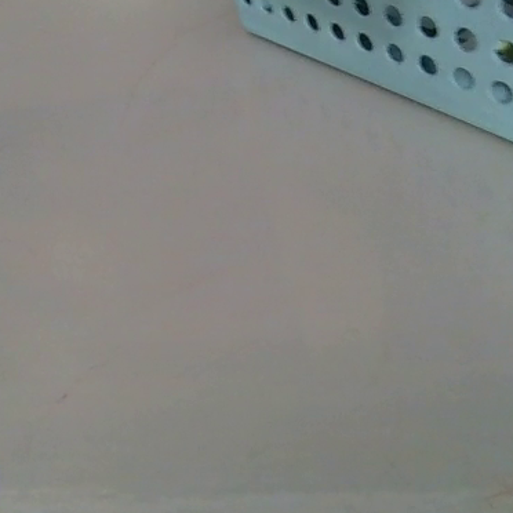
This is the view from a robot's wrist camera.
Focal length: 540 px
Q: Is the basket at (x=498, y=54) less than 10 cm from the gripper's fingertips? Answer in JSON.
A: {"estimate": false}
